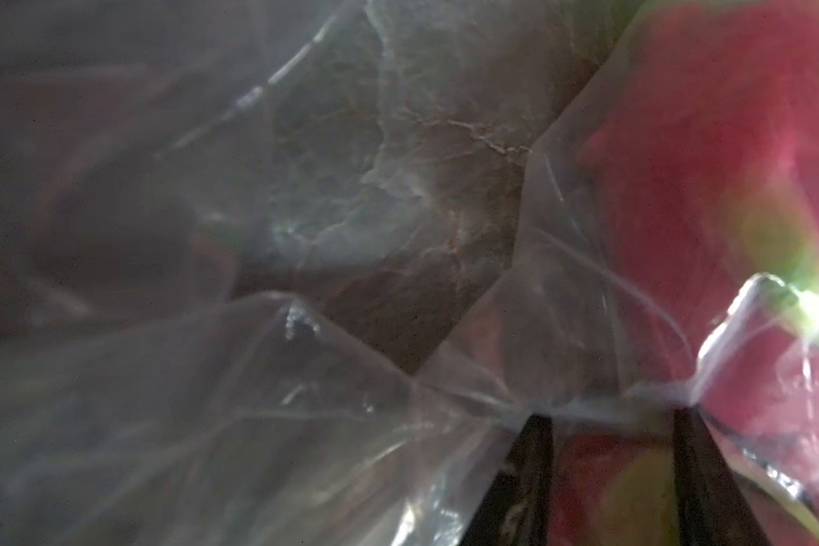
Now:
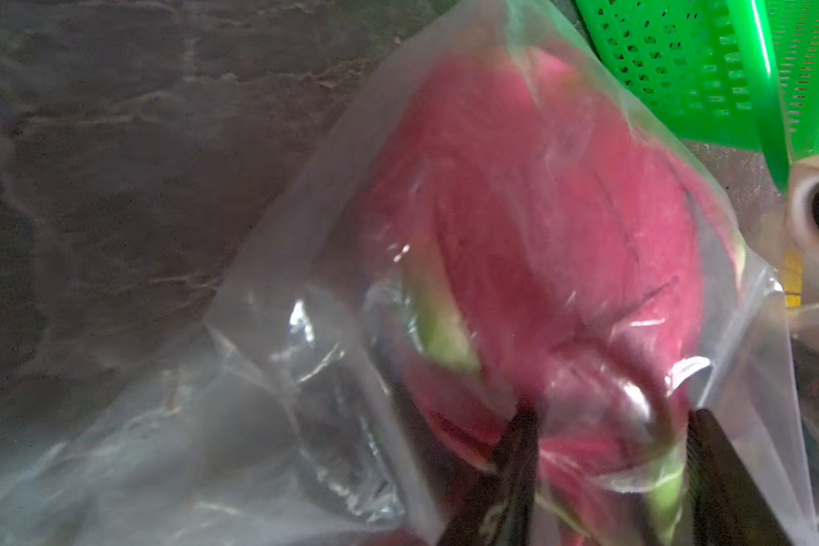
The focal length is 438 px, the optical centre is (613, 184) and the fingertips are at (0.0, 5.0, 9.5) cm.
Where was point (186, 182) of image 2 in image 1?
[479, 32]
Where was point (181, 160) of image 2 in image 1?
[478, 10]
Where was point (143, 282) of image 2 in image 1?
[444, 121]
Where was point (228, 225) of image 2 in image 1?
[504, 84]
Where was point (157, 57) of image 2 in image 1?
out of view
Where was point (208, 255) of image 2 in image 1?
[487, 108]
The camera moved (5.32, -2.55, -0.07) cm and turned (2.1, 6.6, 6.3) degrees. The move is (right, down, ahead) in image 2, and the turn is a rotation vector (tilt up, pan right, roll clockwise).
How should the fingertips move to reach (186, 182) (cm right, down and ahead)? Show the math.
Match in image 1: (479, 32)
Lens distortion: small
Corrected for the turn = (479, 32) rotated by (-2.1, -6.6, -6.3) degrees = (408, 62)
Parallax in x = 408 - 186 = 222 px
Pixels from centre = 408 - 613 = -205 px
Depth = (focal length * move right - pixels from centre * move ahead) / parallax = (438 * 5.32 - (-205) * (-0.07)) / 222 = (2330.16 - 14.35) / 222 = 2315.81 / 222 = 10.4 cm
Right of the camera = (x - centre x) * depth / focal length = (186 - 613) * 10.4 / 438 = -10.1 cm
Down from the camera = (y - centre y) * depth / focal length = (182 - 184) * 10.4 / 438 = 0.0 cm
From the fingertips = (right, down, depth) - fingertips = (-10.1, 0.0, 10.4) - (0.0, 5.0, 9.5) = (-10.1, -5.0, 0.9) cm
Between the fingers? no
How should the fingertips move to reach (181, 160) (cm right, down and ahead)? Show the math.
Match in image 1: (478, 10)
Lens distortion: small
Corrected for the turn = (478, 10) rotated by (-2.1, -6.6, -6.3) degrees = (404, 40)
Parallax in x = 404 - 181 = 223 px
Pixels from centre = 404 - 613 = -209 px
Depth = (focal length * move right - pixels from centre * move ahead) / parallax = (438 * 5.32 - (-209) * (-0.07)) / 223 = (2330.16 - 14.63) / 223 = 2315.53 / 223 = 10.4 cm
Right of the camera = (x - centre x) * depth / focal length = (181 - 613) * 10.4 / 438 = -10.3 cm
Down from the camera = (y - centre y) * depth / focal length = (160 - 184) * 10.4 / 438 = -0.6 cm
From the fingertips = (right, down, depth) - fingertips = (-10.3, -0.6, 10.4) - (0.0, 5.0, 9.5) = (-10.3, -5.6, 0.9) cm
Between the fingers? no
